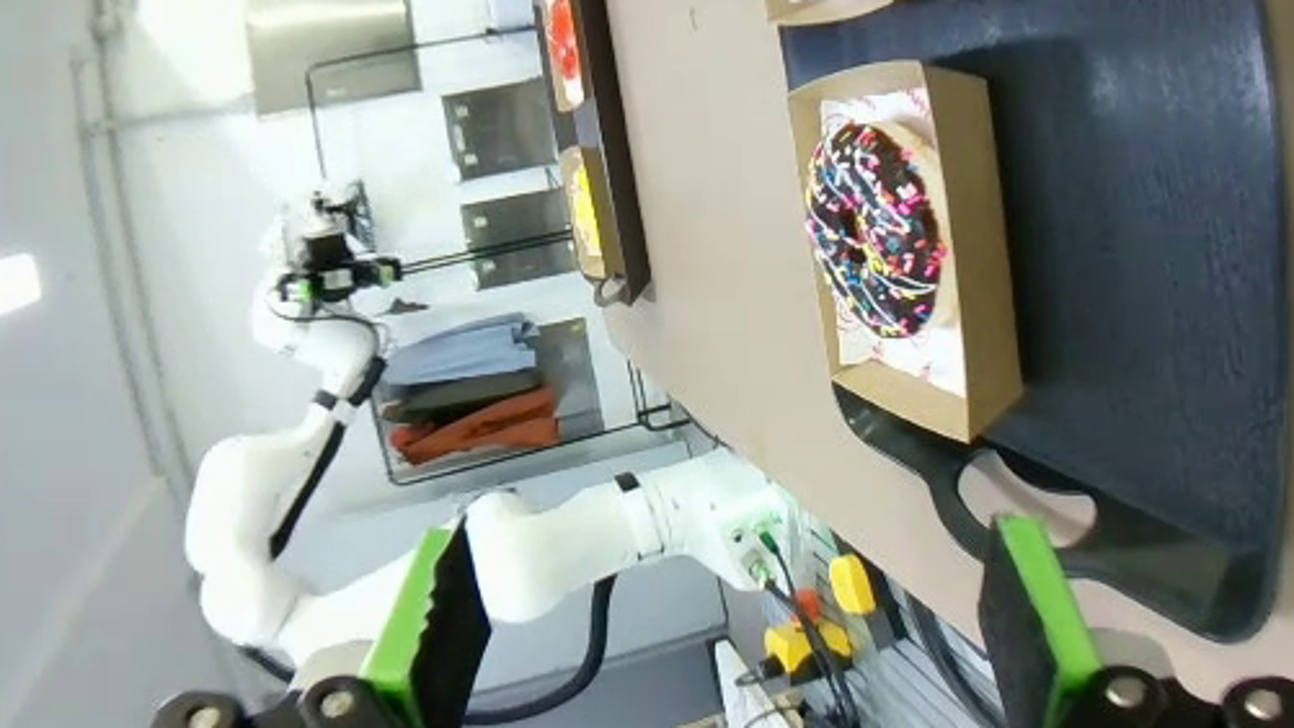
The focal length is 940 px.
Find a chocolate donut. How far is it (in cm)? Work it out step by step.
Pixel: (876, 241)
Endpoints: (839, 127), (909, 335)
Apparent size = √((909 − 839)² + (335 − 127)²) = 219 px
Physical size ≈ 9.1 cm
Distance from the camera = focal length × physical size ÷ apparent size = 940 × 9.1 ÷ 219 = 39.1 cm
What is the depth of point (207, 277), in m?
3.951
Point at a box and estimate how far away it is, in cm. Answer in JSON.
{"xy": [975, 223], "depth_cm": 33.8}
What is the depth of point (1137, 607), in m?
0.298
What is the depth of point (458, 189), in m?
4.288
